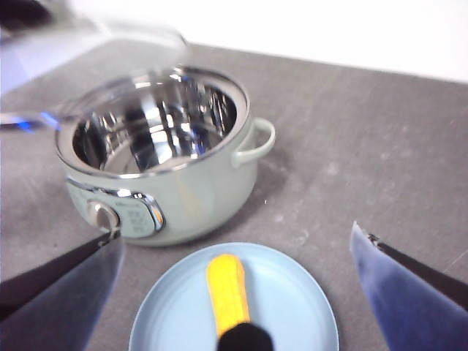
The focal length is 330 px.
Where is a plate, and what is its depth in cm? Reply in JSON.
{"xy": [288, 303], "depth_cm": 35.4}
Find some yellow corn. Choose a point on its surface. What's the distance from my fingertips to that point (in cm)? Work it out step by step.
Where the fingertips would meet: pixel (239, 238), depth ≈ 13.4 cm
Yellow corn: pixel (224, 270), depth ≈ 34.8 cm
Forward = object depth − fingertip depth = 34.8 − 13.4 = 21.4 cm
Right of the fingertips ≈ -1.6 cm
Down from the fingertips ≈ 7.6 cm
Total distance = √(forward² + right² + down²) = √(21.4² + (-1.6)² + 7.6²) = 22.8 cm
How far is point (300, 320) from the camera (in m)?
0.341
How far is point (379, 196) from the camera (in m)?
0.456
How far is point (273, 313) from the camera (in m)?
0.348
